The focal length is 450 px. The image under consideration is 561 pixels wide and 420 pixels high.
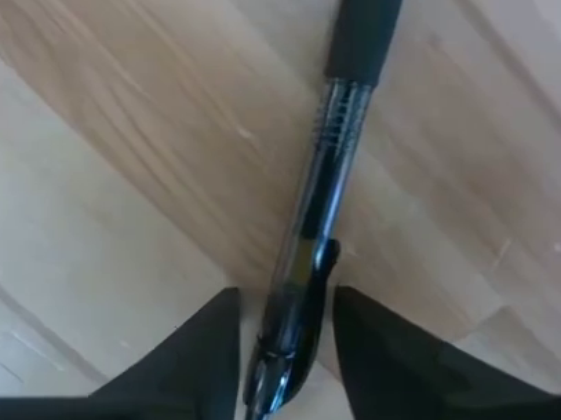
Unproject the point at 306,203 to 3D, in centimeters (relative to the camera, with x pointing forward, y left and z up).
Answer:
(8.4, -0.5, 0.1)

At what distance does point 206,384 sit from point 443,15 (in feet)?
0.242

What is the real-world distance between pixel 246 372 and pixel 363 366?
0.028m

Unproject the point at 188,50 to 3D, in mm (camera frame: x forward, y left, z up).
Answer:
(82, 17, 29)

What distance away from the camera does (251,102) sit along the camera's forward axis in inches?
3.34

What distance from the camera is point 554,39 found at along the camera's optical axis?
8.4 centimetres

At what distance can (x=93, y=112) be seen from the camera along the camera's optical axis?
0.084 m

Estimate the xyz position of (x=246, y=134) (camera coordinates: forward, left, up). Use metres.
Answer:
(0.086, 0.007, 0.015)

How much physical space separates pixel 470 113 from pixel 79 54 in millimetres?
74

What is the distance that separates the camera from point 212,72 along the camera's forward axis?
0.083m

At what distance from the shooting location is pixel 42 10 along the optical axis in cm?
7.9

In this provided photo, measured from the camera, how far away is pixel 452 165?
9.0 centimetres

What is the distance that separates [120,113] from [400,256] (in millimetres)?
63

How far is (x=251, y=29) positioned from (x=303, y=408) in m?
0.082

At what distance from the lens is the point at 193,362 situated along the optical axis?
0.066m

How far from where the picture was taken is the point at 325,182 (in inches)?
3.26

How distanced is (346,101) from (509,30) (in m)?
0.032

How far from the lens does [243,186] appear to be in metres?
0.089
